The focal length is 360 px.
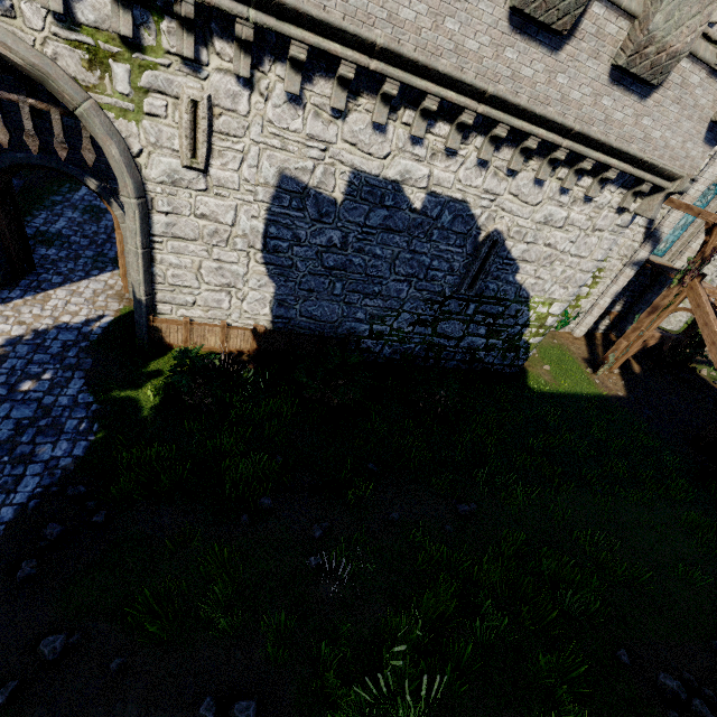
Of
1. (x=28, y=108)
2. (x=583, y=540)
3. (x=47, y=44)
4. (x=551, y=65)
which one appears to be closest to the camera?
(x=47, y=44)

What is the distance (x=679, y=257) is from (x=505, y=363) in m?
12.4

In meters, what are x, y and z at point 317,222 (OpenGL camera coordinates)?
(-1.09, 3.62, -9.53)

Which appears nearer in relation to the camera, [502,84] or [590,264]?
[502,84]

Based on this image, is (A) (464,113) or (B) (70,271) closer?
(A) (464,113)

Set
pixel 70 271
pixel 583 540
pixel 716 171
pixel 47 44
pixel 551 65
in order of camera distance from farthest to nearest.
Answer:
pixel 716 171 > pixel 70 271 > pixel 583 540 > pixel 551 65 > pixel 47 44

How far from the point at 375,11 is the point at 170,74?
13.4 feet

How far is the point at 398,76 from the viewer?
24.5 ft

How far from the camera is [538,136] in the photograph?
29.3 ft

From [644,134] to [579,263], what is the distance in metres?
4.05

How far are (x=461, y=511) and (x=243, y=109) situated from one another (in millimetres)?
10528

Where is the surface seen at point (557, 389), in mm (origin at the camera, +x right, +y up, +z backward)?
(8814, -1366, -15891)

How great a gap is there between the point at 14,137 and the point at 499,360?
16.7 m

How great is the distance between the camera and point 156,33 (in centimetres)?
655

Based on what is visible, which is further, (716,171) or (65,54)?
(716,171)

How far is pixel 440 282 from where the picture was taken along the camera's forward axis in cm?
1176

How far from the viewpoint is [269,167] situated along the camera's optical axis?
8422mm

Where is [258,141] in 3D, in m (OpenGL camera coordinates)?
(-2.24, 4.84, -8.01)

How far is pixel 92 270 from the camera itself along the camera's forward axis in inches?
494

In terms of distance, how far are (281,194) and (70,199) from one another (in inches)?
477

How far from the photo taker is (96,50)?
6527 mm

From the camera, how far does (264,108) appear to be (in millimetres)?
7668

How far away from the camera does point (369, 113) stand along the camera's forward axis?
26.8 ft
